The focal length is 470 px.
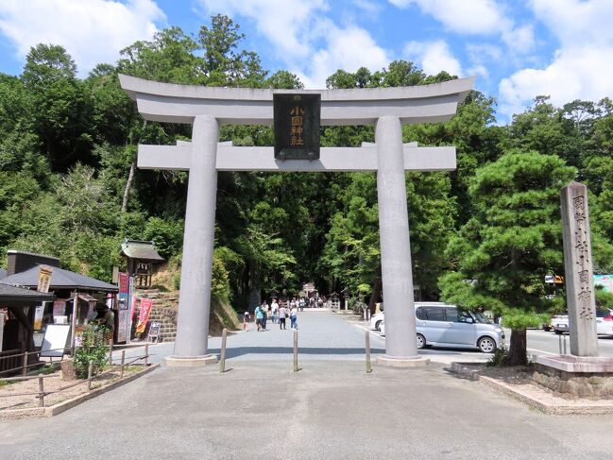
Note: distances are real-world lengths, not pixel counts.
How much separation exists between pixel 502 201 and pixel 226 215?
28.8m

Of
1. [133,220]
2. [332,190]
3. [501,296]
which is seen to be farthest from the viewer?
[332,190]

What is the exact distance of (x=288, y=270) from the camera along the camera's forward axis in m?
47.7

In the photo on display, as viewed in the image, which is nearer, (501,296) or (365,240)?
(501,296)

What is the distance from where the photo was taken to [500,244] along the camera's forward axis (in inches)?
388

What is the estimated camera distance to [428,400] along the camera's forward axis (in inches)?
338

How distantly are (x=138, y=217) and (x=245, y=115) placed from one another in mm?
21851

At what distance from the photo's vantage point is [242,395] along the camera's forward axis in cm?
894

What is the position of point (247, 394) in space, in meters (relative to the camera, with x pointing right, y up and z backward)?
(-1.13, -3.18, -9.02)

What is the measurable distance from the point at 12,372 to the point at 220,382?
17.4ft

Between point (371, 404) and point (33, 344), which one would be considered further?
point (33, 344)

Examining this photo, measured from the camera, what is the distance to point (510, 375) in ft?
34.1

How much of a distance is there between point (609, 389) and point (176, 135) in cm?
3284

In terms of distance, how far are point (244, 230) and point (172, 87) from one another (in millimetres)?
24893

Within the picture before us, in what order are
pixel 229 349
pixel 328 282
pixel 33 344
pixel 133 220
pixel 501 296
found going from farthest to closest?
pixel 328 282, pixel 133 220, pixel 229 349, pixel 33 344, pixel 501 296

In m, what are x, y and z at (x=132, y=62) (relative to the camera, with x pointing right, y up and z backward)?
(-15.04, 14.47, -40.33)

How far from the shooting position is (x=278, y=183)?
44440 millimetres

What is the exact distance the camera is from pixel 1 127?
38274 mm

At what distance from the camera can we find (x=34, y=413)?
7.41 meters

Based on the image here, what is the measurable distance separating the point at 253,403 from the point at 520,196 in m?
6.94

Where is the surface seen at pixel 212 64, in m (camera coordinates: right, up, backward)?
(-9.83, 17.37, -48.95)

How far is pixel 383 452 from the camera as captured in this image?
219 inches

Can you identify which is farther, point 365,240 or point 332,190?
point 332,190
